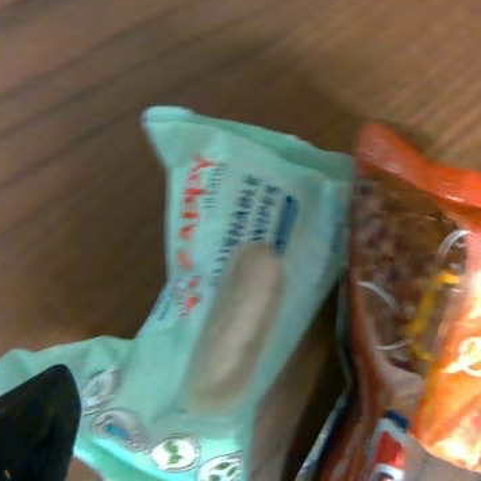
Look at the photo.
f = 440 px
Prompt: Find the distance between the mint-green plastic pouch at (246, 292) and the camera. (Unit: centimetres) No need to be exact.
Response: 11 centimeters

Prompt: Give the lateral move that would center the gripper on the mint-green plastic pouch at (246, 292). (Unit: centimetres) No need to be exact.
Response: left 1 centimeter

